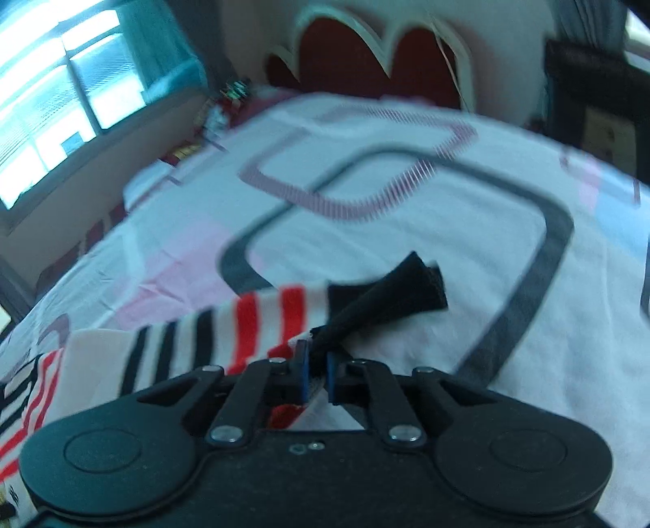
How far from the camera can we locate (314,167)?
0.35 metres

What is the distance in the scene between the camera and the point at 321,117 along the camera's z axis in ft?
1.53

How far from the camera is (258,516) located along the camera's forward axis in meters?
0.04

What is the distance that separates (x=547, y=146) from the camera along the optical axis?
25.6 centimetres

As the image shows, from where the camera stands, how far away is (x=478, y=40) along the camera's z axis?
674 mm

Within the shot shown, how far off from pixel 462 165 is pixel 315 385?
0.26 metres

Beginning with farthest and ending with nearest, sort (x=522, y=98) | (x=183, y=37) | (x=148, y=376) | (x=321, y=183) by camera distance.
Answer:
(x=183, y=37) > (x=522, y=98) > (x=321, y=183) > (x=148, y=376)

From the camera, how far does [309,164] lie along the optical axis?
1.197 ft

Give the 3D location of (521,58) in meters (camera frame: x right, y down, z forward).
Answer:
(0.638, -0.689, 0.603)

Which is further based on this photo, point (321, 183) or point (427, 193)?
point (321, 183)

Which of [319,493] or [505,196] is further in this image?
[505,196]

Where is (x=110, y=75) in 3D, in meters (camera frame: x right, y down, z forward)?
(-1.886, -1.801, 1.758)

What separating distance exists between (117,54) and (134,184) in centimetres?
186.2

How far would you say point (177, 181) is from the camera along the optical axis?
0.48 meters

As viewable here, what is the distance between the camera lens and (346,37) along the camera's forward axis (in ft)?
3.38

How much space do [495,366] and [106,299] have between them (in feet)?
1.36

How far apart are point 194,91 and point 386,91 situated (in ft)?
4.07

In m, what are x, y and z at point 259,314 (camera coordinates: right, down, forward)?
(-0.044, 0.028, 0.215)

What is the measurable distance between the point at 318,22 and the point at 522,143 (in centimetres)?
134.2

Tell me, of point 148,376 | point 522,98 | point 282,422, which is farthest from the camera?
point 522,98

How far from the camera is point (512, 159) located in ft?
0.85

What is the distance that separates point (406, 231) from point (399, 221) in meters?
0.01

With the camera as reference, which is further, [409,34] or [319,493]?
[409,34]
